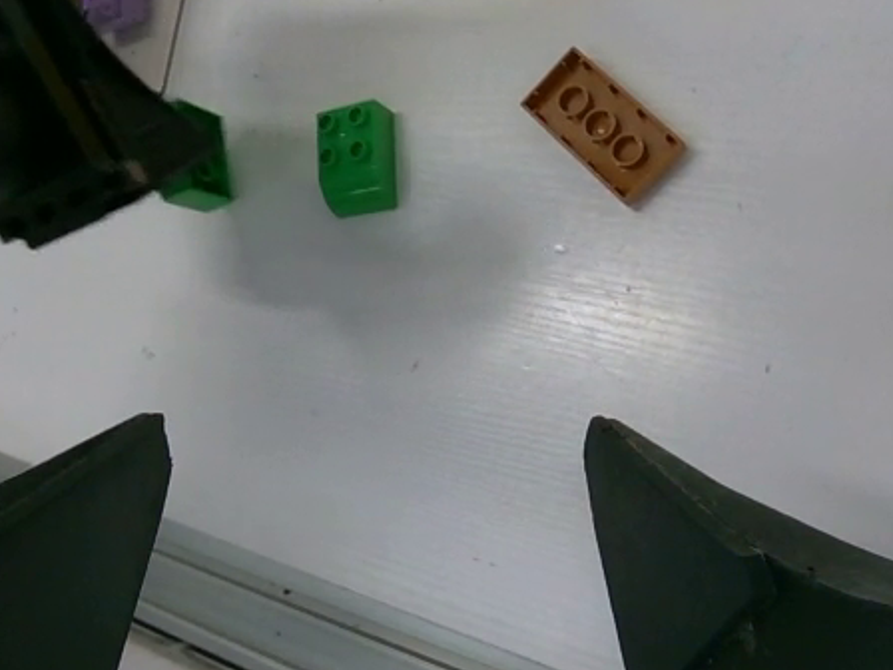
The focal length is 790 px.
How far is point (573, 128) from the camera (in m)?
0.322
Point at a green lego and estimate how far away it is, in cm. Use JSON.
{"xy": [357, 132], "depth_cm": 35.4}
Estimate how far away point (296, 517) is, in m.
0.379
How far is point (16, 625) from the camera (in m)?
0.093
